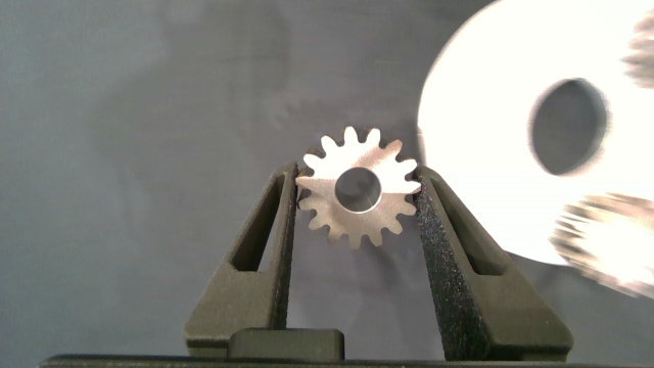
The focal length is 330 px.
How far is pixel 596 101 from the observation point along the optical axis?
16.5 centimetres

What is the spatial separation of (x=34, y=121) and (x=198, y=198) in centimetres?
10.5

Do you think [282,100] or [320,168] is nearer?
[320,168]

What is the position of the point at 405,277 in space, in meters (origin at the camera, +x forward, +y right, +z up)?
(0.183, 0.043, -0.052)

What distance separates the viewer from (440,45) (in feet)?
0.556

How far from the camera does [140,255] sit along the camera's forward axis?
19.2cm

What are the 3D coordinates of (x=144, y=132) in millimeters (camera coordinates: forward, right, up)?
(184, -102, 29)

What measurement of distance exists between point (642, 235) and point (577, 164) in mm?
46

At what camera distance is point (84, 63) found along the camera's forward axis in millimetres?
182

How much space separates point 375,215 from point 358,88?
86mm

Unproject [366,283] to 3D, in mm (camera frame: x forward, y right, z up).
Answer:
(185, 22, -56)

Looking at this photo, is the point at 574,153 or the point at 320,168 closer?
the point at 320,168

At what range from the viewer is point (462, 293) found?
0.077 m

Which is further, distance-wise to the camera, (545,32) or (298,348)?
(545,32)

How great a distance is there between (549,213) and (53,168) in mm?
274

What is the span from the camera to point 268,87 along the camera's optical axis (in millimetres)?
177

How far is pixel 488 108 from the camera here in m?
0.164

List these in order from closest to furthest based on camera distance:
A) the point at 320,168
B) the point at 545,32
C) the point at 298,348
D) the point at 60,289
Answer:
1. the point at 298,348
2. the point at 320,168
3. the point at 545,32
4. the point at 60,289

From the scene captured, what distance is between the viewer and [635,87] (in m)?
0.159

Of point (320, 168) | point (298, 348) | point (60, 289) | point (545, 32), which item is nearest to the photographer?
point (298, 348)

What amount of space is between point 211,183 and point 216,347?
13.2 centimetres

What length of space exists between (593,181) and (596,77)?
5.1cm

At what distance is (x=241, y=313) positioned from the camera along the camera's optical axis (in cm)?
6.7
